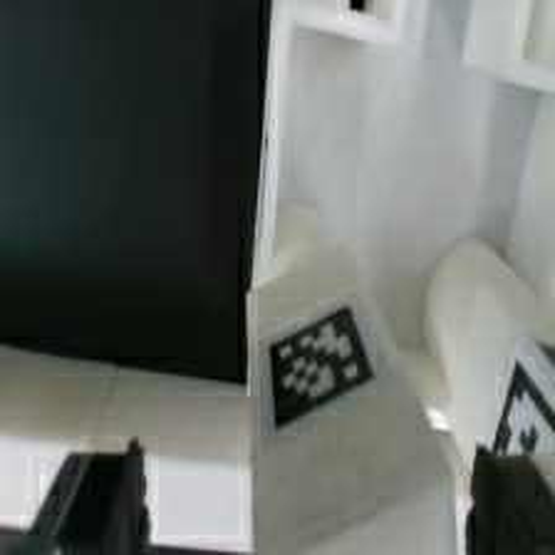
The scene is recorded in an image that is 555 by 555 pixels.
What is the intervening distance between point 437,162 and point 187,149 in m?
0.089

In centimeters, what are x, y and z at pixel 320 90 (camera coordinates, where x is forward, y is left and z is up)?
(13.3, -1.3, 3.5)

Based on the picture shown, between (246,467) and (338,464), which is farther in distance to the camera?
(246,467)

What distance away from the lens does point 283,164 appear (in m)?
0.137

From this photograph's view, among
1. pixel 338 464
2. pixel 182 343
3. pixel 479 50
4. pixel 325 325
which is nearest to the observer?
pixel 338 464

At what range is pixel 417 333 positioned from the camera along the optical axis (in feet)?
0.508

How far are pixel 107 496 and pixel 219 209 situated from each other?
80mm

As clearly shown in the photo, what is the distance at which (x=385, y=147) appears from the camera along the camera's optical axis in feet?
0.454

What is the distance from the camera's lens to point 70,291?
143 millimetres

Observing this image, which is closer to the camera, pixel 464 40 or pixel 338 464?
pixel 338 464

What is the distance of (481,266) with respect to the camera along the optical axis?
13.2 cm

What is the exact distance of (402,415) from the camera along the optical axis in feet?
0.219

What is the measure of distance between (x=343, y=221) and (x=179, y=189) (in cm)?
5.9

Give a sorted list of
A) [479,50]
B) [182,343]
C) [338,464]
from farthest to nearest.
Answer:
[182,343] > [479,50] > [338,464]

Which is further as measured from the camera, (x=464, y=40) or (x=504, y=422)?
(x=464, y=40)

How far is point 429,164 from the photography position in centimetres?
14.1

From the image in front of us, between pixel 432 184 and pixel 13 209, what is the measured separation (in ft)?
0.484

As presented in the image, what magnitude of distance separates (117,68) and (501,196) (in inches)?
5.43

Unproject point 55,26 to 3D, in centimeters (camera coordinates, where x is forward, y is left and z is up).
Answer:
(12.5, 7.2, 4.4)

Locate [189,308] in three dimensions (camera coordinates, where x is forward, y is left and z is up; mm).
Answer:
(148, 35, -8)

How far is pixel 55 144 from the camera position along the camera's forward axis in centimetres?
13.2

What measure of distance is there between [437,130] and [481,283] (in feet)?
0.114

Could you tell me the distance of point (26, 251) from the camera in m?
0.139
